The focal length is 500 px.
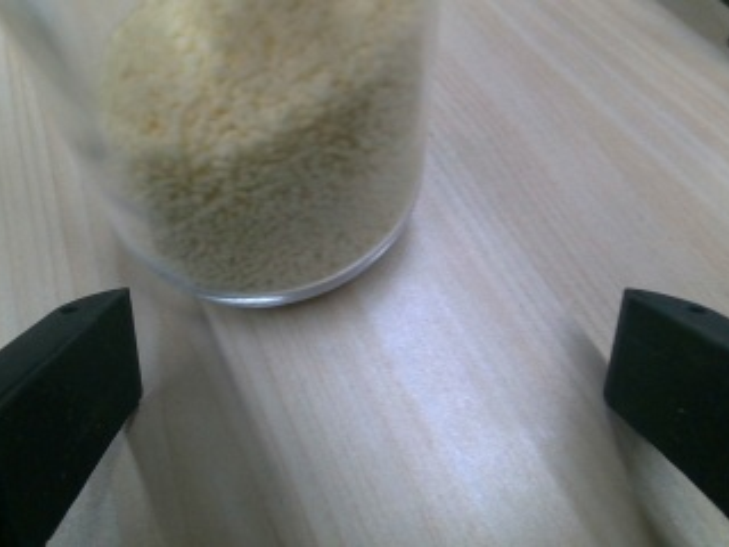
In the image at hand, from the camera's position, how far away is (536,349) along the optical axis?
7.1 centimetres

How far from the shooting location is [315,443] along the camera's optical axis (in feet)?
0.213

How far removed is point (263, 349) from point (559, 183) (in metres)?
0.055

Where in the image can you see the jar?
(267, 147)

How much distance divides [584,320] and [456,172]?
0.103ft

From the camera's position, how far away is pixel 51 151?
0.289 feet

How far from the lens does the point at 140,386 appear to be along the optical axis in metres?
0.063

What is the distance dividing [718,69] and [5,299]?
132 millimetres

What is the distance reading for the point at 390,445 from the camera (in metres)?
0.065

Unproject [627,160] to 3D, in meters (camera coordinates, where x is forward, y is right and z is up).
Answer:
(0.087, 0.044, 0.019)

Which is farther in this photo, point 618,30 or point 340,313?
point 618,30

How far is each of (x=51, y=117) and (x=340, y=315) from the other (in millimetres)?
71

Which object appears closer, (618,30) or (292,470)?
(292,470)

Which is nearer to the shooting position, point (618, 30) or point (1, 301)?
point (1, 301)

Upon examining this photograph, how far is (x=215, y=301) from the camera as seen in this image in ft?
0.243

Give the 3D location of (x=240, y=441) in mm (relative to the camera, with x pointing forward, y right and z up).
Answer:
(65, -17, -22)

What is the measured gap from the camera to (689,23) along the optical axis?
0.339ft

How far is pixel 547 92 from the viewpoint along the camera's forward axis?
3.72 inches
